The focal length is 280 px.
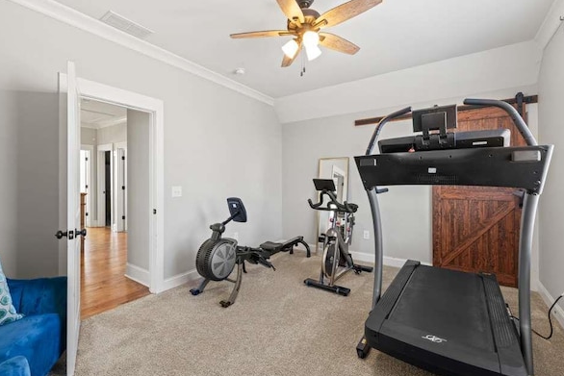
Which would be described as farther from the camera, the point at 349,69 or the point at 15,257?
the point at 349,69

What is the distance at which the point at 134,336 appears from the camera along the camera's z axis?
2193 millimetres

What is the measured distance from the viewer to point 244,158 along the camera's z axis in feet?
14.0

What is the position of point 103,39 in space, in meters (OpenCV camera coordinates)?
(-1.69, -1.40, 2.54)

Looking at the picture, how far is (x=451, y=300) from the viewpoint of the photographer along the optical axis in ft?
7.17

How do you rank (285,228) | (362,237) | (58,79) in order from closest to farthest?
(58,79)
(362,237)
(285,228)

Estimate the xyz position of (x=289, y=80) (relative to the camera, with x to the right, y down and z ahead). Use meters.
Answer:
(0.10, -1.54, 3.93)

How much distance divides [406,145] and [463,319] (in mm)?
1246

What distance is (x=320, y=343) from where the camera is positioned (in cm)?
213

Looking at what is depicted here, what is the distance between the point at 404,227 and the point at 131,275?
3755 mm

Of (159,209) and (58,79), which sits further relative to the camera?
(159,209)

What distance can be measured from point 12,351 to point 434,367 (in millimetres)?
2251

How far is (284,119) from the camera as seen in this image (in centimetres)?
502

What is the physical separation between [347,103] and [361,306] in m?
2.92

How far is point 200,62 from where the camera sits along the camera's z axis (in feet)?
10.7

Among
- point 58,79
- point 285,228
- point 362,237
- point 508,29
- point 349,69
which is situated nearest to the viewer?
point 58,79

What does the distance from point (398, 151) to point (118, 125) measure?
676cm

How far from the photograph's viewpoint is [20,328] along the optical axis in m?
1.53

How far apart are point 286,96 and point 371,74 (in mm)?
1462

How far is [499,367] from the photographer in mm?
1432

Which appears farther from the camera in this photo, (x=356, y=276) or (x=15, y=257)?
(x=356, y=276)

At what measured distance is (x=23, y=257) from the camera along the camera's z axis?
82.4 inches

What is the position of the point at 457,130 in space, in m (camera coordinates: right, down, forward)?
(2.27, -0.75, 3.63)
